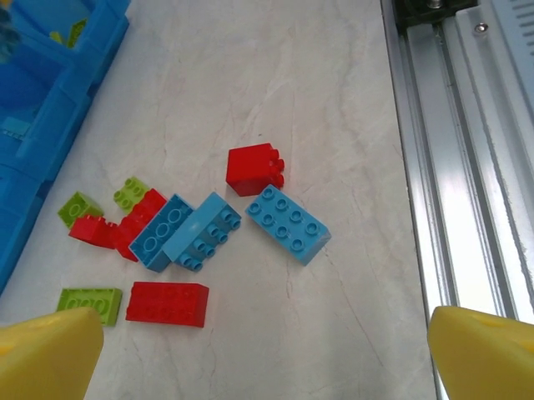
For it to be horizontally centred in the picture, the green brick @ (104, 300) would have to travel to the right.
The studded blue brick @ (206, 228), when compared with the green brick @ (104, 300) in the photo, sits on the right.
The way the red lego @ (156, 302) must go, vertically in the frame, to land at the studded blue brick @ (206, 228) is up.
Looking at the image, the studded blue brick @ (206, 228) is positioned relative to the green brick @ (104, 300) in this vertical direction: up.
For it to be horizontally centred in the picture, the red lego @ (156, 302) would have to travel to the right.
